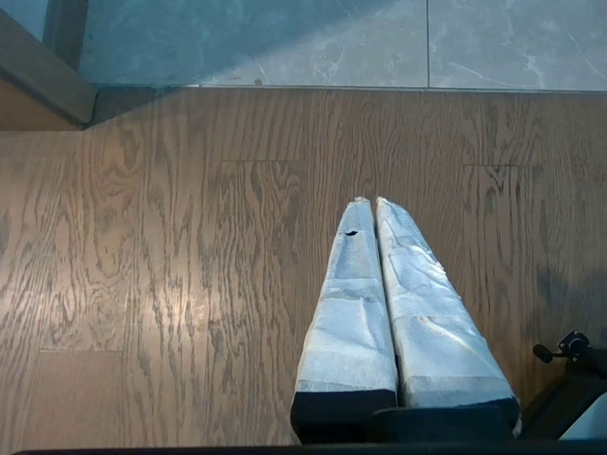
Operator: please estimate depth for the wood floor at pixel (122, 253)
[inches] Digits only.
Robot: 26.6
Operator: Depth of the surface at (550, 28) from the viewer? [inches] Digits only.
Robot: 26.9
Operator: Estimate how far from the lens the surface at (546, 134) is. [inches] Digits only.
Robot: 25.5
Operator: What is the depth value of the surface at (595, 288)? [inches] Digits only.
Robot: 23.5
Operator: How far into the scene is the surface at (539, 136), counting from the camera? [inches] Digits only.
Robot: 25.6
